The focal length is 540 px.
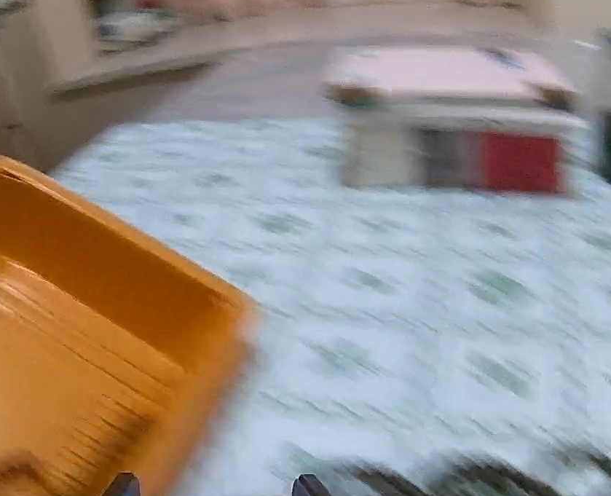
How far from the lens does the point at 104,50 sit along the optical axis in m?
1.784

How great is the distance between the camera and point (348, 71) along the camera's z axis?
1.782ft

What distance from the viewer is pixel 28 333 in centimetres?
31.3

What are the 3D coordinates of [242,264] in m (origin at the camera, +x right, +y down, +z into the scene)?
(-0.051, 0.014, 0.445)

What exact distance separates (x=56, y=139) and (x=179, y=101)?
3.287ft

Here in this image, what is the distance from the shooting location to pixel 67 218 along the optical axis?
32.5cm

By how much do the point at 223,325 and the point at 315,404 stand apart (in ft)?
0.237

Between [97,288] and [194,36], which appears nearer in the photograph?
[97,288]

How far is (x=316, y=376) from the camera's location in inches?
12.82

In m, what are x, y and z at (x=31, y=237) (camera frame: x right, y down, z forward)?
(-0.182, -0.012, 0.334)

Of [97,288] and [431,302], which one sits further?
[431,302]

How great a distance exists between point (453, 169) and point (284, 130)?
273 mm

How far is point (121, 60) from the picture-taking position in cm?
164.1

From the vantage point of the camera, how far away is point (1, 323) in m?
0.309

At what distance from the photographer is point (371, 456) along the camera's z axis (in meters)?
0.271

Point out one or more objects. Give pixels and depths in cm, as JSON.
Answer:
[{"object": "dark beads", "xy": [508, 494], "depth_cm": 23.6}, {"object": "tray", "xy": [187, 288], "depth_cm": 33.1}]

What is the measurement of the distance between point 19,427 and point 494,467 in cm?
26.5
